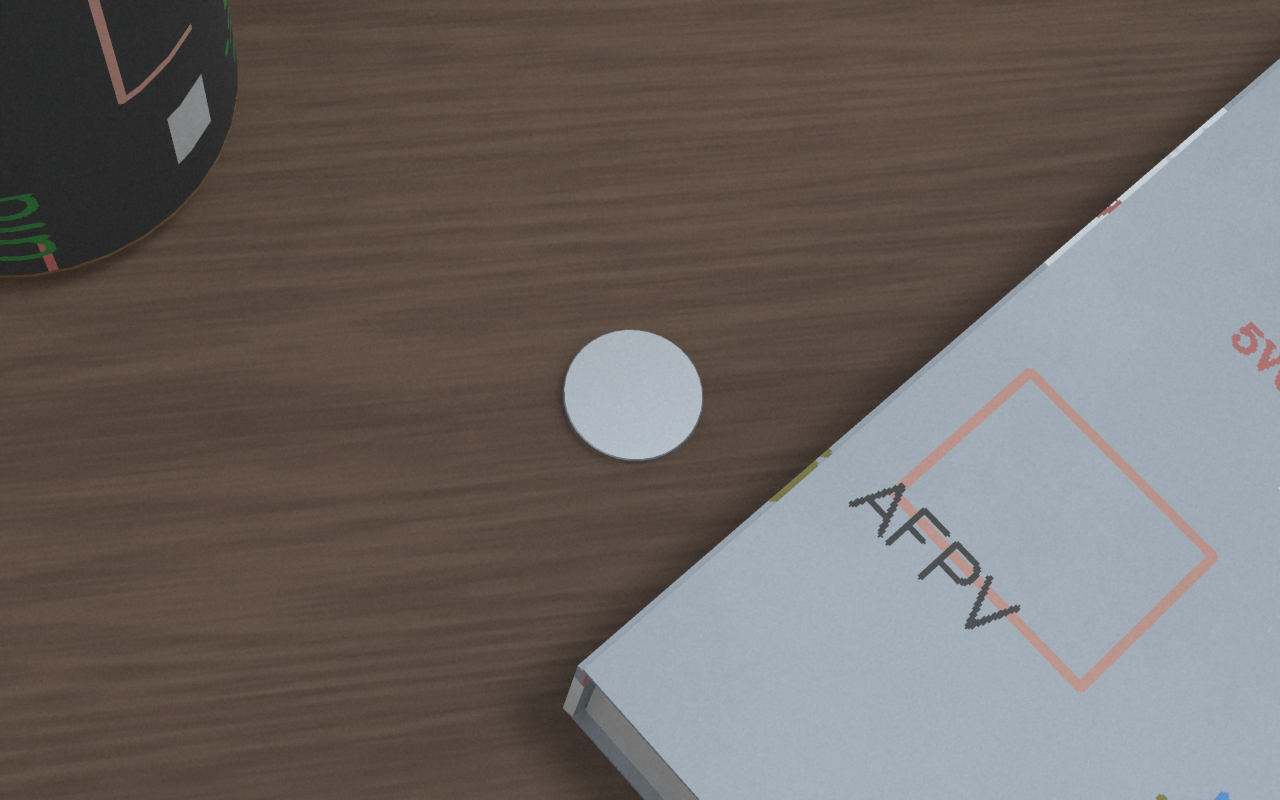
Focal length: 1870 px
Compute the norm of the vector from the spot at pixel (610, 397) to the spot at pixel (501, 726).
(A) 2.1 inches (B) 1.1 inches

(A) 2.1 inches

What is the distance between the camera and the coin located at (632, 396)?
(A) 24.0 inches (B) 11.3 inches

(B) 11.3 inches

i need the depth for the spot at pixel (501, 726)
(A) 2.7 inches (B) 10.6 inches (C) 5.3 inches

(B) 10.6 inches

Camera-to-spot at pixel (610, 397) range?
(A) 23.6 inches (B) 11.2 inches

(B) 11.2 inches

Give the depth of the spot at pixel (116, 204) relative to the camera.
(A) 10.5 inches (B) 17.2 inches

(A) 10.5 inches

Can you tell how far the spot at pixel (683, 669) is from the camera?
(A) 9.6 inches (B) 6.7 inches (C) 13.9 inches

(A) 9.6 inches

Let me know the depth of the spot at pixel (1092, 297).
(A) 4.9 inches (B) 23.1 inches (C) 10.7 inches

(C) 10.7 inches

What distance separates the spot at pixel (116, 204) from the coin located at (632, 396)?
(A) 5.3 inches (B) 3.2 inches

(B) 3.2 inches

